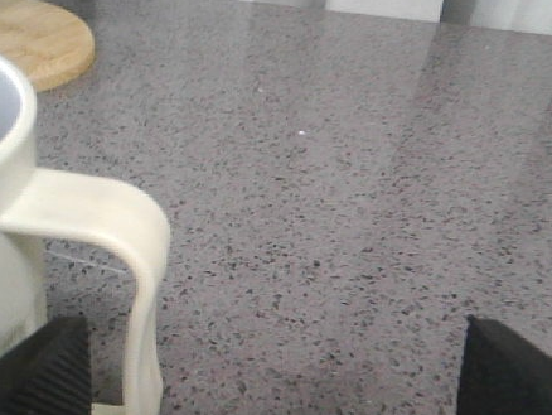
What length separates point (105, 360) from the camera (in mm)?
190

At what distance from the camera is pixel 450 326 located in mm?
222

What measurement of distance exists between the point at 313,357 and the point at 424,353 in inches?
1.52

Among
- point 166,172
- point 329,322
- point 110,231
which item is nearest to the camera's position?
point 110,231

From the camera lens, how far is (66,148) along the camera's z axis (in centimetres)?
28.4

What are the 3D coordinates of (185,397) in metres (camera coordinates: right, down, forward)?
(-0.026, 0.056, 0.183)

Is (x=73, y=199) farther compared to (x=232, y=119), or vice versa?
(x=232, y=119)

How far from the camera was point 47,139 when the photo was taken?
288mm

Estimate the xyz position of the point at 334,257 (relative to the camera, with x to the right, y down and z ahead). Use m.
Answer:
(0.023, 0.020, 0.245)

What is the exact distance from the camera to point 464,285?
9.50 inches

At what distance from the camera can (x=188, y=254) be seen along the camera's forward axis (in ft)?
0.772

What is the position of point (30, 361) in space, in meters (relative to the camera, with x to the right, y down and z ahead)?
(-0.036, 0.023, 0.093)

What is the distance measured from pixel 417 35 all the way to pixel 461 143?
0.166 meters

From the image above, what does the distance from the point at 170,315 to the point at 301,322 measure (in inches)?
1.76

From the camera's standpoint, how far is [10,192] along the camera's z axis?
10.7 cm

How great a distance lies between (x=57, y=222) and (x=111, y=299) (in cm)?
10.9

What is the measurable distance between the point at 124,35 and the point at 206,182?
0.566 feet

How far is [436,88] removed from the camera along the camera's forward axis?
0.398 meters

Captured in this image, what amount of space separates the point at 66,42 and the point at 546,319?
11.25 inches

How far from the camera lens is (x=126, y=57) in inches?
14.79

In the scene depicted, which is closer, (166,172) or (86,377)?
(86,377)

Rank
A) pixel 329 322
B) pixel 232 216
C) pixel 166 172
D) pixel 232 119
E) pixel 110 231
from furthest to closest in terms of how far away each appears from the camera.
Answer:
pixel 232 119, pixel 166 172, pixel 232 216, pixel 329 322, pixel 110 231

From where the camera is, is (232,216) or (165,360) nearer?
(165,360)
